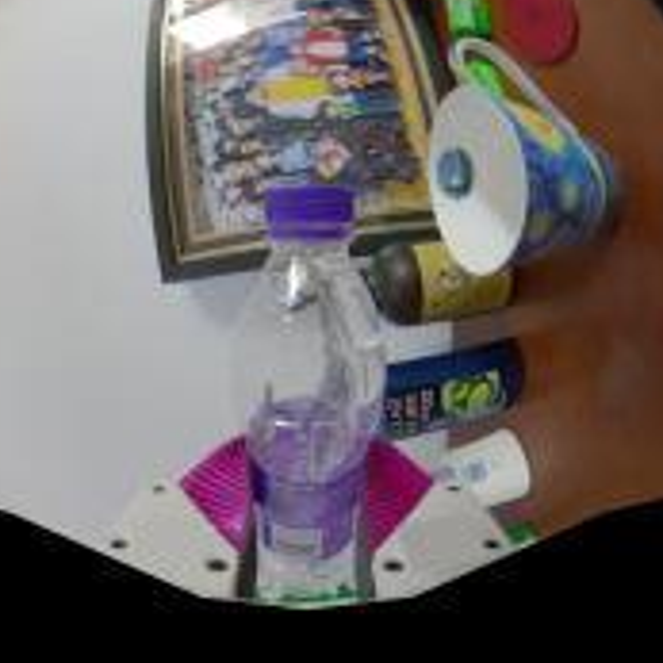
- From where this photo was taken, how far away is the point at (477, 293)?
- 0.256 m.
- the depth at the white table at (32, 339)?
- About 0.388 m from the camera.
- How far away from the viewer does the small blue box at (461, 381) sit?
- Somewhere near 0.267 m.
